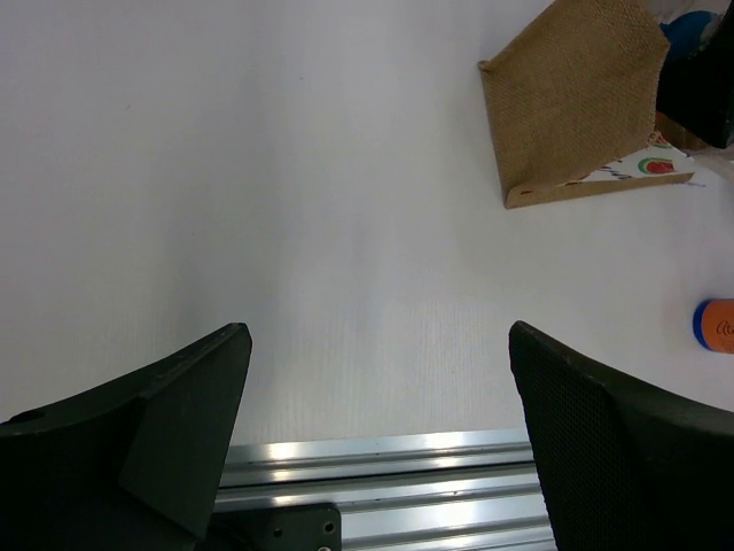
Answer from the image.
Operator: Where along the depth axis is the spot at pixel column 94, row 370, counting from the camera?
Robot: The range from the camera to the spot at pixel column 94, row 370 is 0.328 m.
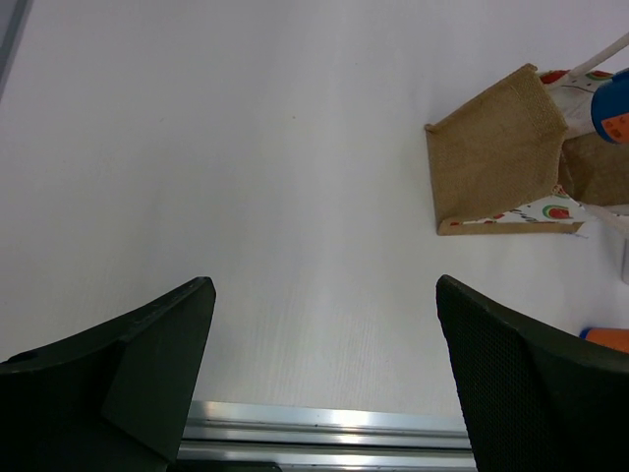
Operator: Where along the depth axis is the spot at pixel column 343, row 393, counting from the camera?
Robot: The range from the camera to the spot at pixel column 343, row 393 is 0.390 m.
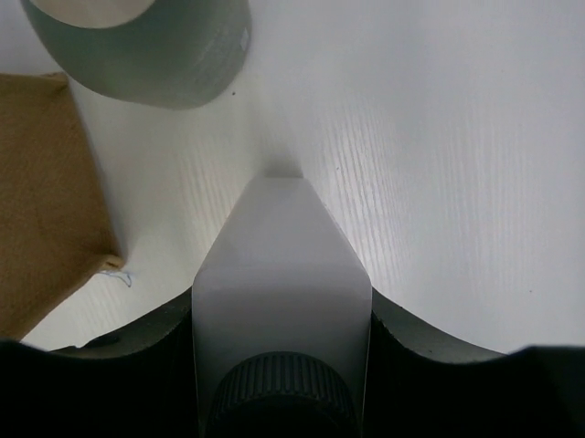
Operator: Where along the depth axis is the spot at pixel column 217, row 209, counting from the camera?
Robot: The range from the camera to the spot at pixel column 217, row 209 is 0.258 m.
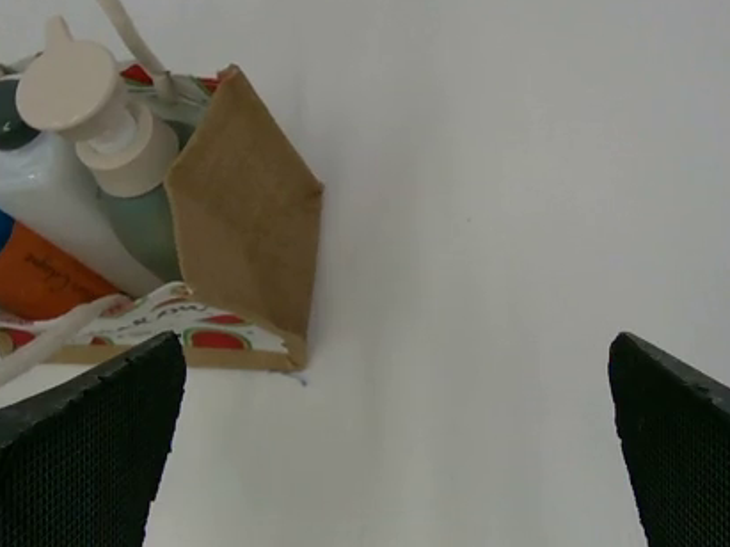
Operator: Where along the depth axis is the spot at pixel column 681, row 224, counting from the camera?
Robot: The range from the camera to the spot at pixel column 681, row 224 is 0.441 m.
